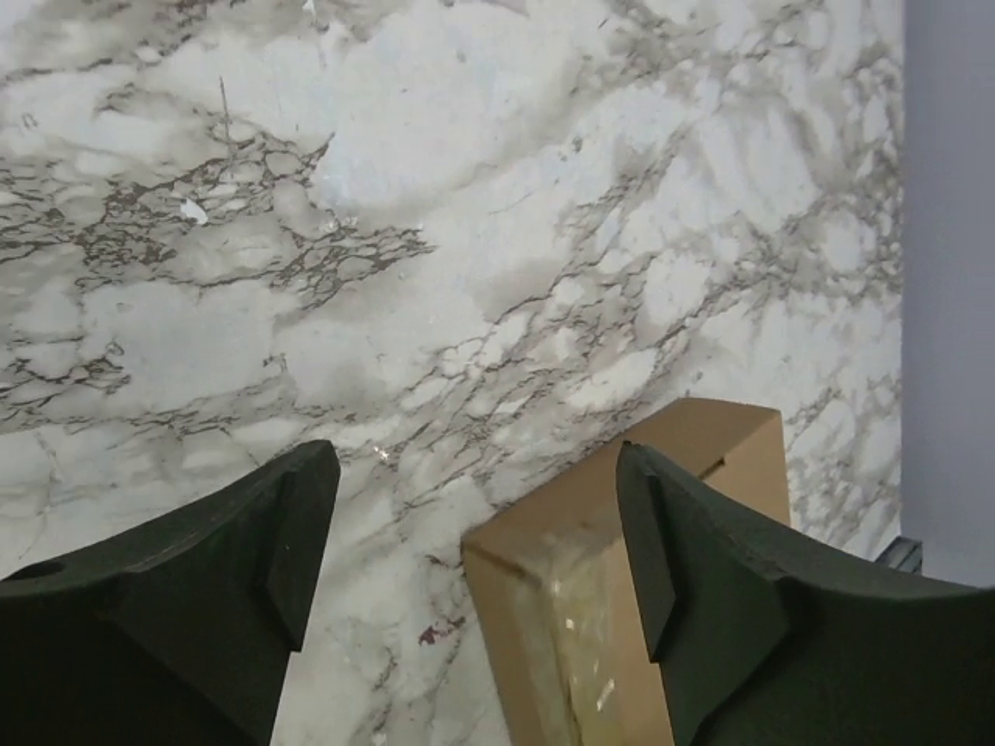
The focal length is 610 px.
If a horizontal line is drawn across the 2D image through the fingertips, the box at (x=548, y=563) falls below it.
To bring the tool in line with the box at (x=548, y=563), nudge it right.
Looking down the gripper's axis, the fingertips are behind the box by 18 millimetres.
